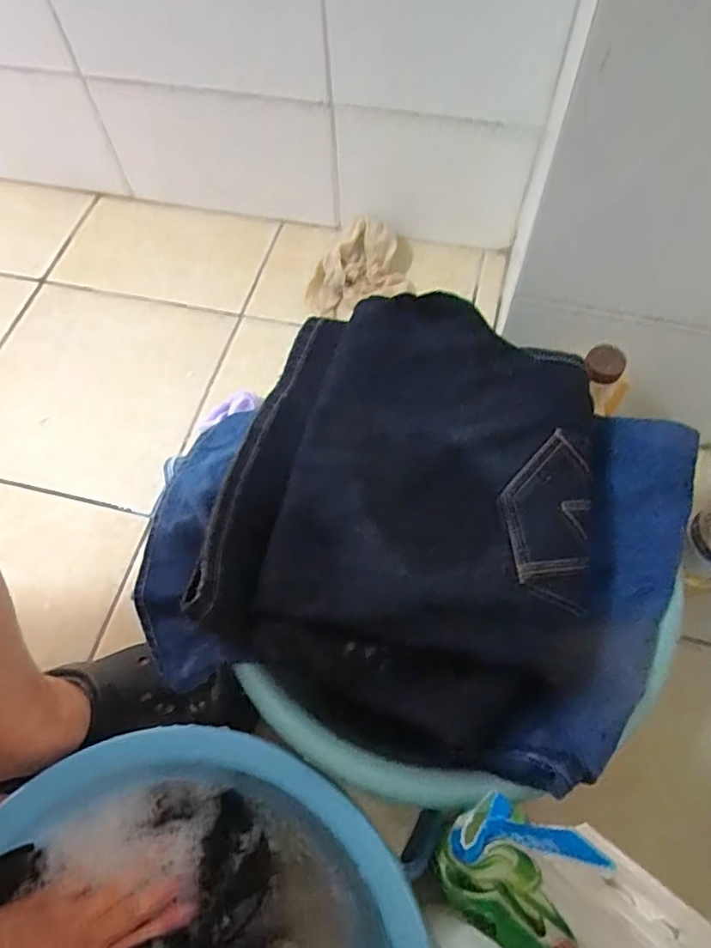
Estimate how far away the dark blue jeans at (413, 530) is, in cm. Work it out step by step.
Edge pixels: (435, 291), (432, 763)
Actual size ≈ 36.4 cm
Size in the image = √((435 − 432)² + (763 − 291)²) = 472 px
Focal length ≈ 580 px
Depth = focal length × actual size ÷ size in the image = 580 × 36.4 ÷ 472 = 44.7 cm
